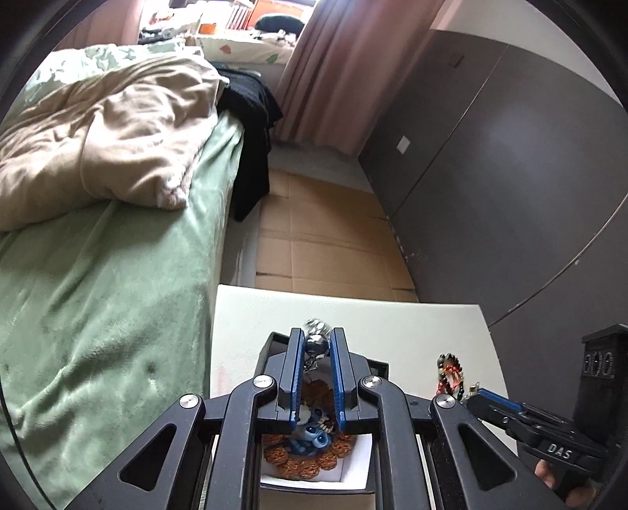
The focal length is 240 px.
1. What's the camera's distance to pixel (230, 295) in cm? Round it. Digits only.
24
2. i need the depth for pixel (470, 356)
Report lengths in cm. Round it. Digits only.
31
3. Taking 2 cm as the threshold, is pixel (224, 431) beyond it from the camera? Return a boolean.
True
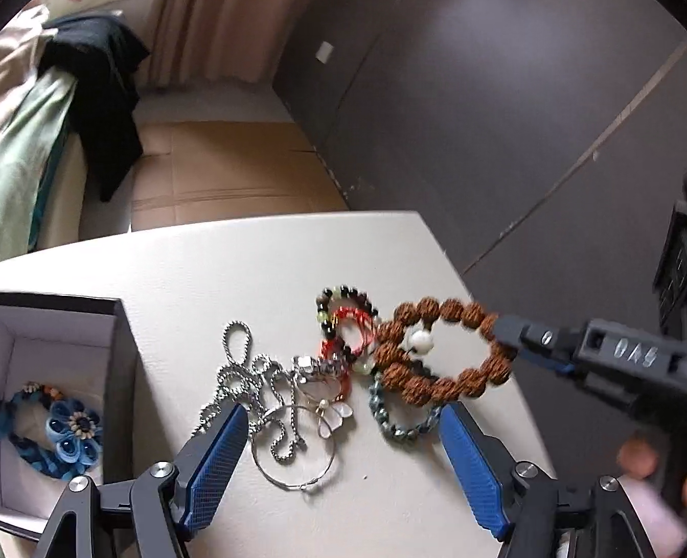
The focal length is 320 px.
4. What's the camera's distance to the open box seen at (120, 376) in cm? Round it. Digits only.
12
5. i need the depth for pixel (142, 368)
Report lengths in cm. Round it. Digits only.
16
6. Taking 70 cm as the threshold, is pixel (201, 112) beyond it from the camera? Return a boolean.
True
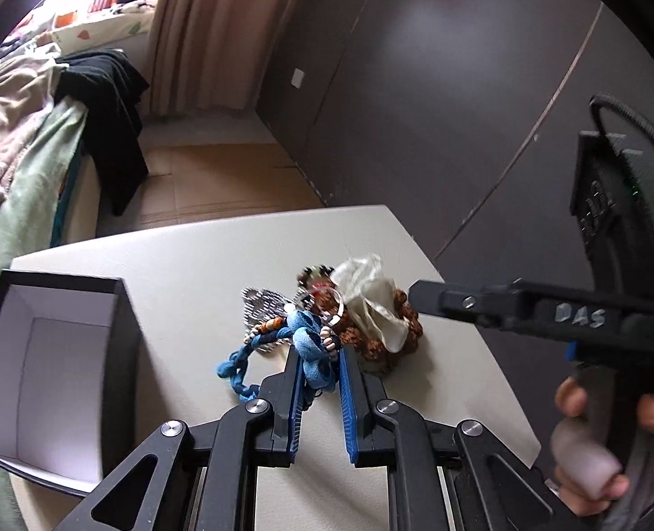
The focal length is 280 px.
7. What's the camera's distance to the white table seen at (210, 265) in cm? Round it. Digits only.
22
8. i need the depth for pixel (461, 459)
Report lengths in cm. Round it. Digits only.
6
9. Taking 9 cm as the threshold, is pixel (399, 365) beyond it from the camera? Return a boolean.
True
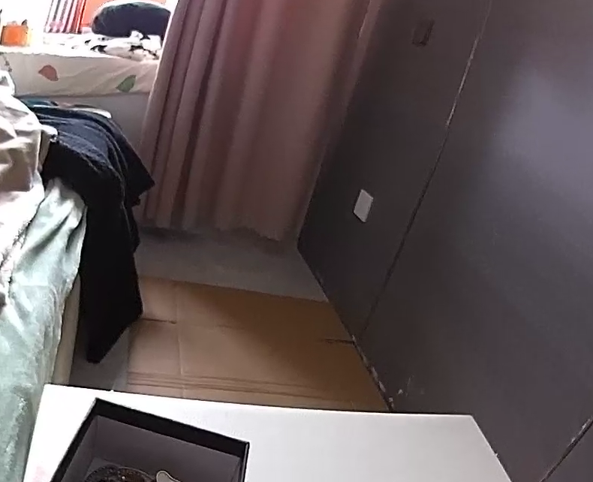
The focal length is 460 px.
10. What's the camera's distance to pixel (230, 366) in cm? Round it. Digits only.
113
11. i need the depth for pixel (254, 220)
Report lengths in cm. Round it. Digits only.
184
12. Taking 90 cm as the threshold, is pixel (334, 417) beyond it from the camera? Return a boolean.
False
